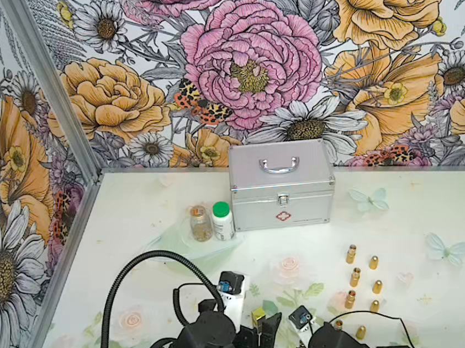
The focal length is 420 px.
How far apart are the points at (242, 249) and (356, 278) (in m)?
0.29
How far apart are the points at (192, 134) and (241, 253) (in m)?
0.38
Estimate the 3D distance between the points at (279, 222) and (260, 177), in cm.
13.9
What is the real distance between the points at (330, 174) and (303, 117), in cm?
21.3
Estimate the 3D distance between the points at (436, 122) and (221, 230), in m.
0.66
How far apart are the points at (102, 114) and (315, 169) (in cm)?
59.2
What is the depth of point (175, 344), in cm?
56.7
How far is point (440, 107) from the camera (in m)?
1.12
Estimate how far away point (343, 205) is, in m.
1.14
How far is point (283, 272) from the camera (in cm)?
102.7
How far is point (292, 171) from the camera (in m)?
1.03
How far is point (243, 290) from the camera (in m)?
0.67
